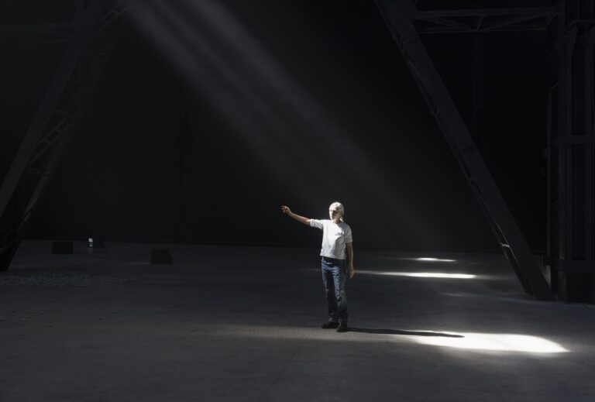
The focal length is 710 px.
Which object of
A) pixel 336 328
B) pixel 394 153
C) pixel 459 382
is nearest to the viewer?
pixel 459 382

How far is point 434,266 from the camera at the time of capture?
22.2 metres

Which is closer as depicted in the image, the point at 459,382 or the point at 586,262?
the point at 459,382

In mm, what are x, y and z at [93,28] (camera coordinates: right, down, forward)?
(-5356, -4532, 18500)

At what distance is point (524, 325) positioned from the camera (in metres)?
10.8

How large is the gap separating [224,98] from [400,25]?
58.3 ft

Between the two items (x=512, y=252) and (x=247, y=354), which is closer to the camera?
(x=247, y=354)

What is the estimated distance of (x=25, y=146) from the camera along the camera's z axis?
18062 mm

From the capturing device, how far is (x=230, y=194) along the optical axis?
30719 millimetres

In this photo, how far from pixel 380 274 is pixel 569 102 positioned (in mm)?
7221

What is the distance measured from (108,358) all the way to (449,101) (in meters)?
8.58

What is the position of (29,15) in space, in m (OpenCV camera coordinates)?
(-12.85, -8.89, 33.84)

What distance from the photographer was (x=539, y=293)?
1385cm

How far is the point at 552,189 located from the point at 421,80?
11.8 feet

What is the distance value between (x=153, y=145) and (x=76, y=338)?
2304cm

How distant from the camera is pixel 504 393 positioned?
21.9ft

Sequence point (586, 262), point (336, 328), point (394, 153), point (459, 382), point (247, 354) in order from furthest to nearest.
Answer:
point (394, 153) → point (586, 262) → point (336, 328) → point (247, 354) → point (459, 382)

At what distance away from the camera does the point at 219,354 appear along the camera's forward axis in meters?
8.41

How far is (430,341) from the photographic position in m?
9.44

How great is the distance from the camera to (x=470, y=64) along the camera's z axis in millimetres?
28234

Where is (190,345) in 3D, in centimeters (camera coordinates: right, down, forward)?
(-136, 184, 895)

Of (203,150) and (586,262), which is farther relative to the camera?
(203,150)

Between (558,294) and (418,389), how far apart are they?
828 cm
